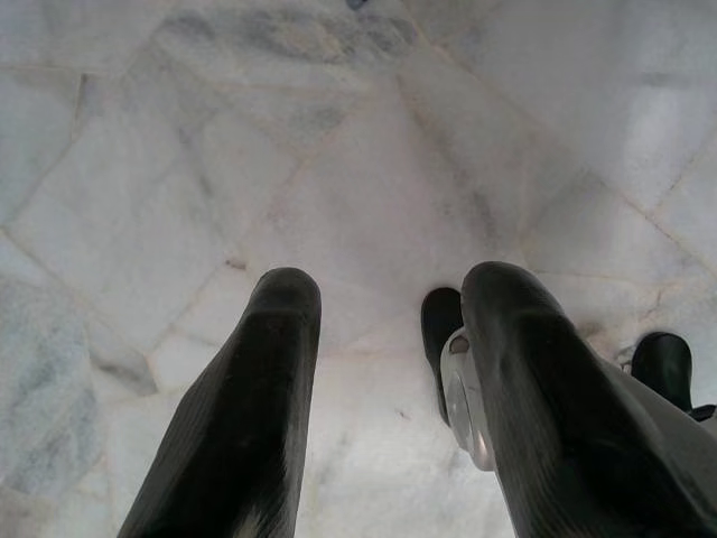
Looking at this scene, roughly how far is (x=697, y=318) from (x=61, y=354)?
94.4 cm

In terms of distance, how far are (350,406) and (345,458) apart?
78mm

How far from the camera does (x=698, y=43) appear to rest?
62.1cm

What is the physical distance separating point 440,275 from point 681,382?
1.156ft

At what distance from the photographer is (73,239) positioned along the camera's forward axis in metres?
0.713

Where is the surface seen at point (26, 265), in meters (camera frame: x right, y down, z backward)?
(-0.536, -0.002, -0.722)

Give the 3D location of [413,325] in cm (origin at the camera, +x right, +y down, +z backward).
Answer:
(7.6, 8.5, -65.0)

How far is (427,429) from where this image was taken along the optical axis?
0.649m

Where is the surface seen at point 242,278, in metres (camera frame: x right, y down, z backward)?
(-0.177, 0.018, -0.679)

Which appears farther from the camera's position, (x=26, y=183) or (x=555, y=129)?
(x=26, y=183)

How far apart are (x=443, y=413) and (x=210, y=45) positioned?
64.8 cm

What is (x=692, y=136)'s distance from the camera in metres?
0.619

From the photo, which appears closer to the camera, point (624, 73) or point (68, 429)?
point (624, 73)

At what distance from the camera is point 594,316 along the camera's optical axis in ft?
2.058

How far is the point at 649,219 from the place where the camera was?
2.041 feet

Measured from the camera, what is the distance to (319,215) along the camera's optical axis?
26.19 inches

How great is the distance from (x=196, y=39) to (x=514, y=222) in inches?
21.72

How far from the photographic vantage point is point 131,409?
701mm

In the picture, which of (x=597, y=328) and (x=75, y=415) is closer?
(x=597, y=328)

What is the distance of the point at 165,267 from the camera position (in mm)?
693

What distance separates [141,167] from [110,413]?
386 mm
